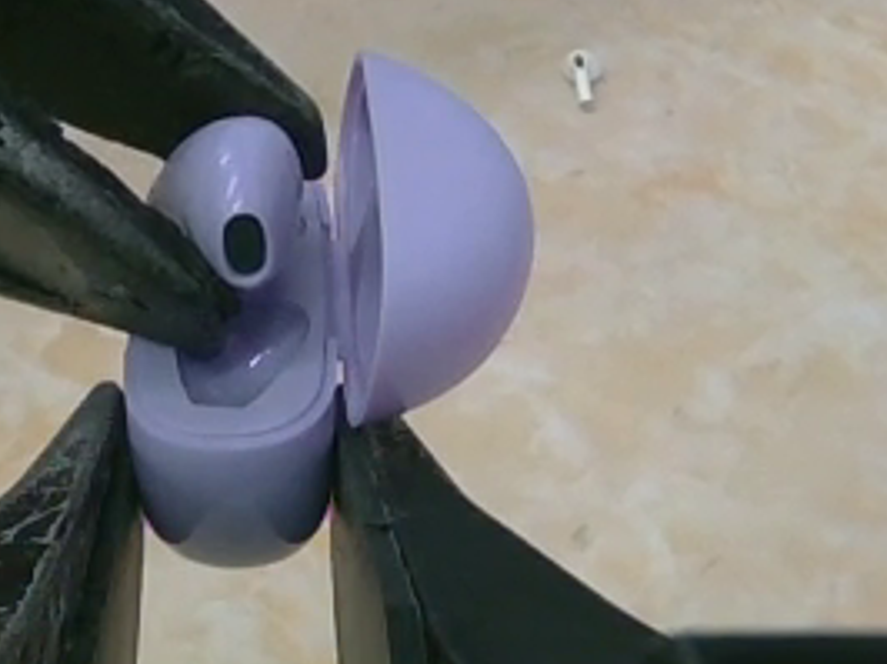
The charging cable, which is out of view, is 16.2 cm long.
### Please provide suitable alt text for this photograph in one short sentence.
Dark gripper fingers handle a lilac earbud and its open case above a beige, marbled surface.

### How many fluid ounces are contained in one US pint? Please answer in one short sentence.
One US pint contains 16 US fluid ounces.

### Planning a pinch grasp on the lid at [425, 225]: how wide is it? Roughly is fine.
2 centimetres

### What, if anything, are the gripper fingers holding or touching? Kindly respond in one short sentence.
The dark fingers are holding a lilac earbud and its open charging case.

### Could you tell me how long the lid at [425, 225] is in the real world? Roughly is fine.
3 centimetres

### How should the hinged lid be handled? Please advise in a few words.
Close it gently, without forcing the hinge.

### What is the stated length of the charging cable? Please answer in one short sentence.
The charging cable is stated to be 16.2 cm long.

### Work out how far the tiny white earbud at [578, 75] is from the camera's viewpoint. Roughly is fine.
56 centimetres

